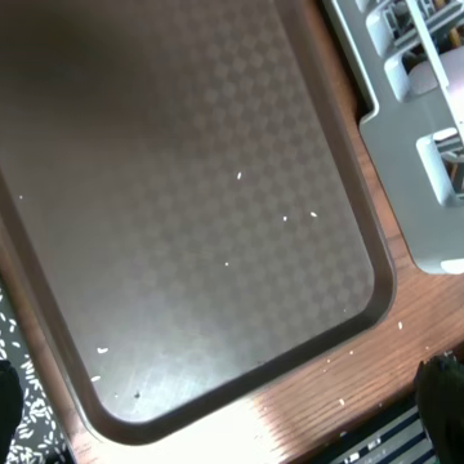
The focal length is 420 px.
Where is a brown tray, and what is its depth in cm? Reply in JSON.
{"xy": [145, 114], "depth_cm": 34.7}
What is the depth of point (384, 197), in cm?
41.0
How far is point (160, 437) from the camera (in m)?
0.33
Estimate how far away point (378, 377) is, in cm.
40.2
